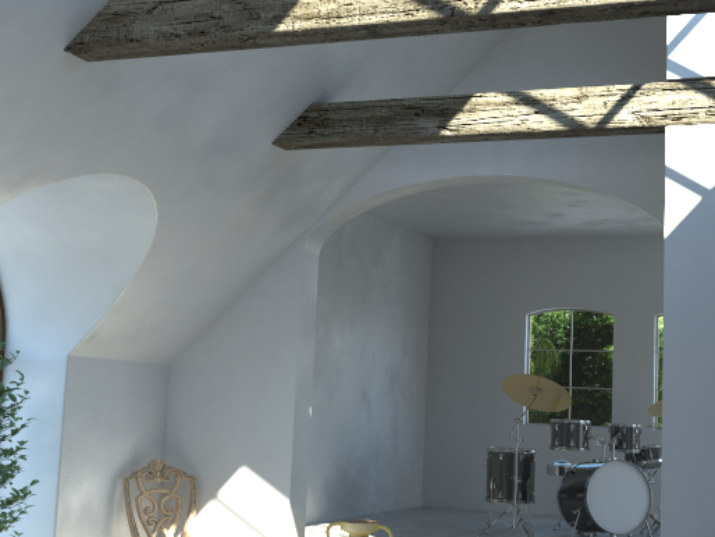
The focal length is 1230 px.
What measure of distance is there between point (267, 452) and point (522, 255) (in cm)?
555

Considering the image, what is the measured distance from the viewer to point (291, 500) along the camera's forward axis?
8468mm

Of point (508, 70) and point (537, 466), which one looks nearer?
point (508, 70)

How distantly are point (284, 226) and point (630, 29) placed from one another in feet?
8.62

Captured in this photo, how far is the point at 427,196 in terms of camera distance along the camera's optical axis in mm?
11033

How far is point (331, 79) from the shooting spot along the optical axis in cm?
724

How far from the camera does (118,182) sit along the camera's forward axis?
6.88m

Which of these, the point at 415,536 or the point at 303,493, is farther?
the point at 415,536

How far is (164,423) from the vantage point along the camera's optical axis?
890 centimetres

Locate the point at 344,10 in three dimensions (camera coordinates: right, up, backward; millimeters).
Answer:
(-53, 1055, -5035)

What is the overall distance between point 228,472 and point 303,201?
199 centimetres

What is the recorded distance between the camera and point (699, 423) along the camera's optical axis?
6161 millimetres

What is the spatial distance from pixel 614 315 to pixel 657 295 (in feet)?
1.62

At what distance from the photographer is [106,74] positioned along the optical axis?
5.92m

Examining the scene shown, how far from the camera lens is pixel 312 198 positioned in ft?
27.2

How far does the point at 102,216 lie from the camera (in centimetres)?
737

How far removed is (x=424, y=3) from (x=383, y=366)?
311 inches

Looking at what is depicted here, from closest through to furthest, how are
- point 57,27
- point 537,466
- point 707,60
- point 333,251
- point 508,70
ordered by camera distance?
point 57,27, point 707,60, point 508,70, point 333,251, point 537,466

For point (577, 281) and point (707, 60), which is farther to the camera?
point (577, 281)

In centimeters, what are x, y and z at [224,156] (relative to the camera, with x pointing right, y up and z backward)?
(-77, 65, -718)

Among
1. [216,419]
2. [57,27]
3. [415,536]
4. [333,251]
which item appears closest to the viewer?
[57,27]

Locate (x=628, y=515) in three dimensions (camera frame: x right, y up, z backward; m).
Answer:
(2.29, -2.09, -10.37)

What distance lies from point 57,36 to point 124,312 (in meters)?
2.74
